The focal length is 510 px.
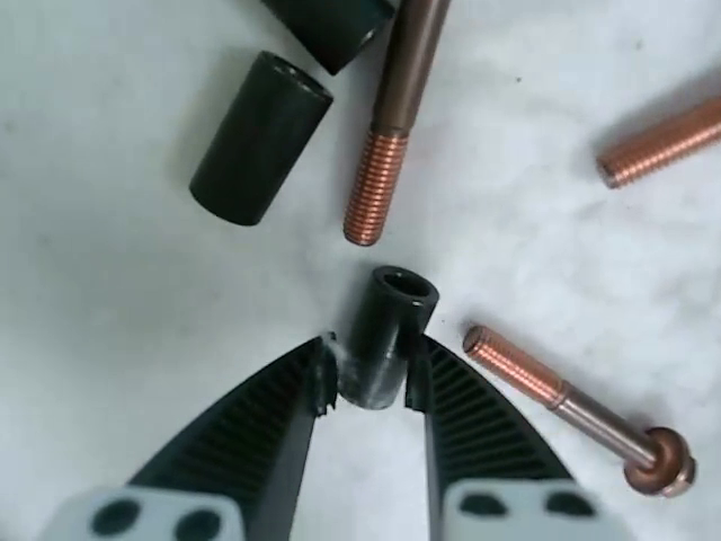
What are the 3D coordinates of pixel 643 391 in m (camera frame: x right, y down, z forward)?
(0.081, 0.036, 0.152)

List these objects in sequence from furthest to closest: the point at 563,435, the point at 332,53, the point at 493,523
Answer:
the point at 563,435
the point at 332,53
the point at 493,523

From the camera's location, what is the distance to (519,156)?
12.5cm

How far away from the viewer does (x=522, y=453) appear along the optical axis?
0.090m

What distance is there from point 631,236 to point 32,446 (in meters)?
0.196

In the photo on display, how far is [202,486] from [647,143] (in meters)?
0.119

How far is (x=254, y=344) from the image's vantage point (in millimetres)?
150

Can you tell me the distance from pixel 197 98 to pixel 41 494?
0.497 ft

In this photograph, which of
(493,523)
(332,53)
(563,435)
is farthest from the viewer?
(563,435)

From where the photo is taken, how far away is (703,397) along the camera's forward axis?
0.152 meters

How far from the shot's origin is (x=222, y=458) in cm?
9.0

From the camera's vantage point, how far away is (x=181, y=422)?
16.3cm

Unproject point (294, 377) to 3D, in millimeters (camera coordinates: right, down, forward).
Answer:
(-18, 25, 117)

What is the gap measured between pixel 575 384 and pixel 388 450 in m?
0.062

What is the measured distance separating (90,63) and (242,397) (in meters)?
0.086

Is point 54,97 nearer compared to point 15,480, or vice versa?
point 54,97

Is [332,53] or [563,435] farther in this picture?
[563,435]

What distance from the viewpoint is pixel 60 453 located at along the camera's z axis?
17.0 cm

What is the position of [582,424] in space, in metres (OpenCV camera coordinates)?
(0.062, 0.045, 0.150)

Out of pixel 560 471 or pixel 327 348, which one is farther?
pixel 327 348

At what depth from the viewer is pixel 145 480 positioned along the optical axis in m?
0.082

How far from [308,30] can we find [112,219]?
7.2 cm

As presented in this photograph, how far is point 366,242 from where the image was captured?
0.437 feet
